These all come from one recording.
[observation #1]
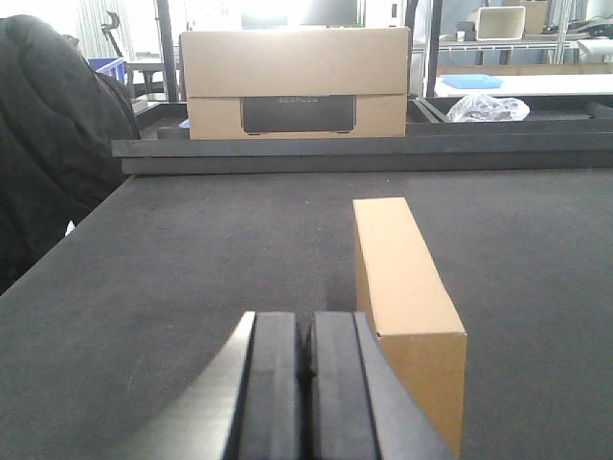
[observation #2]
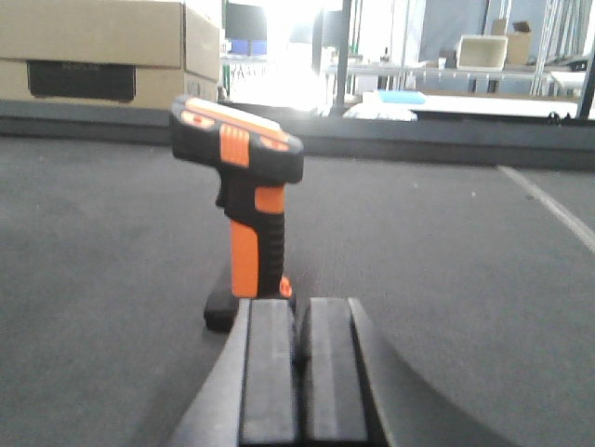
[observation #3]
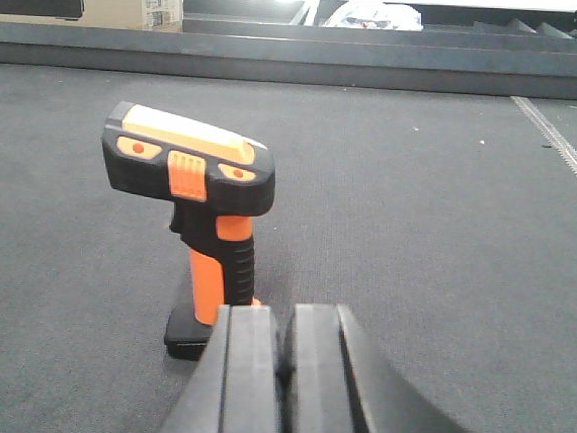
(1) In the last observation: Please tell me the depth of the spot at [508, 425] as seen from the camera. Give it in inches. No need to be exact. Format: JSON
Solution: {"value_in": 13}
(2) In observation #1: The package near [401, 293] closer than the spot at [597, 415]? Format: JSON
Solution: {"value": true}
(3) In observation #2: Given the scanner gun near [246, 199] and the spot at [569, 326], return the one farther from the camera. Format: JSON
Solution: {"value": "spot at [569, 326]"}
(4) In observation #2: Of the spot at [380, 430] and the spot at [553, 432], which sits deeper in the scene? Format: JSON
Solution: {"value": "spot at [553, 432]"}
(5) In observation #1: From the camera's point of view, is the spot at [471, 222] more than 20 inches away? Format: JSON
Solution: {"value": true}
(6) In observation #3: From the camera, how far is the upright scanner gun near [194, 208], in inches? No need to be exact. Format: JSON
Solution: {"value_in": 12}
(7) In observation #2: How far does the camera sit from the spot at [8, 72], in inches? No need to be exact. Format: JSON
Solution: {"value_in": 40}
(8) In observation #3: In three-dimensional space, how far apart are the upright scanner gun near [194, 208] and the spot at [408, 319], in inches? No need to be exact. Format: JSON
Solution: {"value_in": 8}
